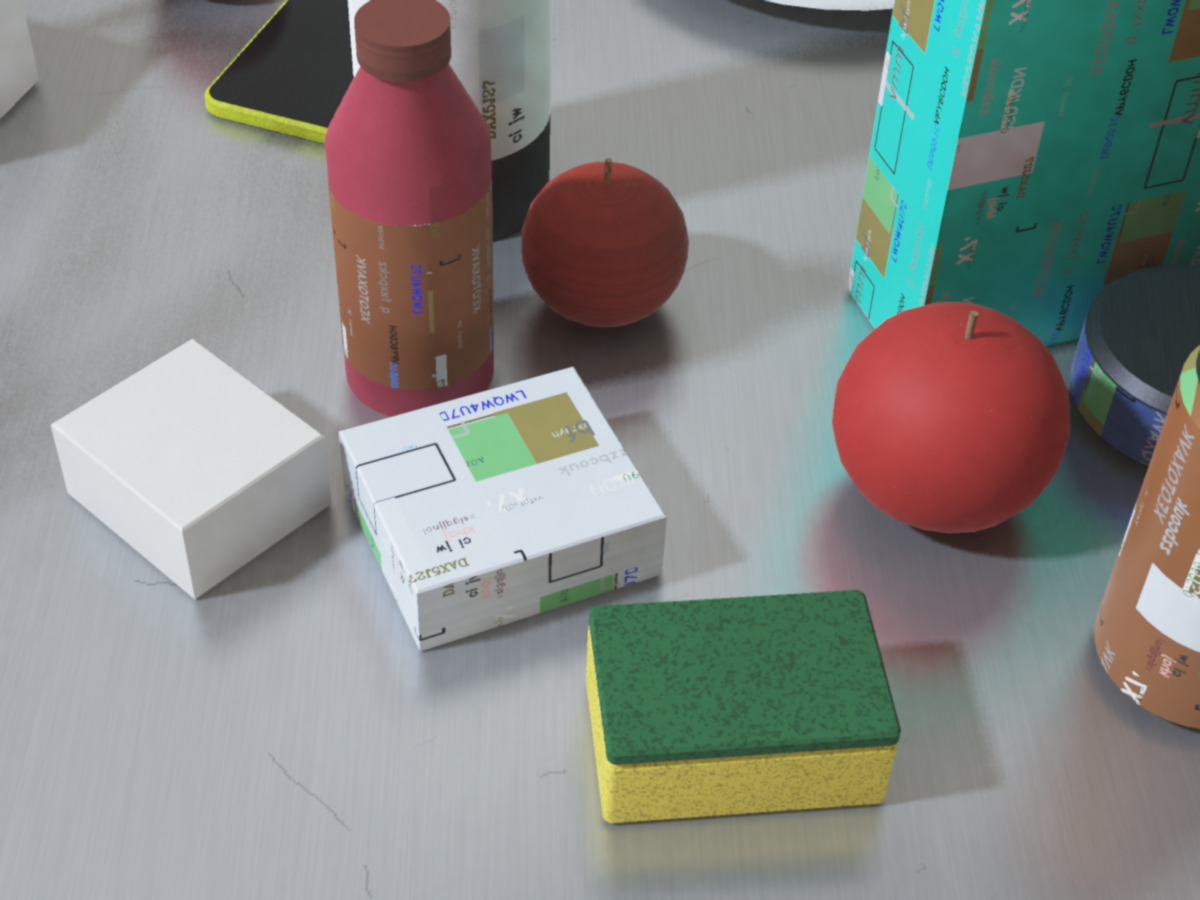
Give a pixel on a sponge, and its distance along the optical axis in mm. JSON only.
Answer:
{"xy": [738, 706], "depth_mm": 541}

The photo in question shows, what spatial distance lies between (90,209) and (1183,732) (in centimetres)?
45.7

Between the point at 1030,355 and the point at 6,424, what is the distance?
1.162 feet

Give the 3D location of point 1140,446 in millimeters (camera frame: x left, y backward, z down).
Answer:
(-189, -656, -1)

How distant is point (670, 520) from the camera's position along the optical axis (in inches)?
25.22

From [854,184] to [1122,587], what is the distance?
10.17 inches

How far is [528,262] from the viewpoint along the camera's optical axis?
68.6 cm

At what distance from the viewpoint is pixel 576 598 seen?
2.008ft

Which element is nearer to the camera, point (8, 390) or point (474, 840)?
point (474, 840)

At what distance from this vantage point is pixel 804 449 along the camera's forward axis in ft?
2.187

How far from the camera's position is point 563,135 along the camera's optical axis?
2.602ft

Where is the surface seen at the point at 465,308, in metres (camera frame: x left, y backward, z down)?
(0.046, -0.643, -0.048)

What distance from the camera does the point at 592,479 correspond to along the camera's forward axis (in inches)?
24.09

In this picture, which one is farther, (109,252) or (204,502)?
(109,252)

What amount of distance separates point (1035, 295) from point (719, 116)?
0.184m

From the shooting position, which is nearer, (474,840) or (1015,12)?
(474,840)

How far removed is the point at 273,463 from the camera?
1.989 feet

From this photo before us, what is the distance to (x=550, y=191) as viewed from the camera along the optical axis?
68.3 centimetres
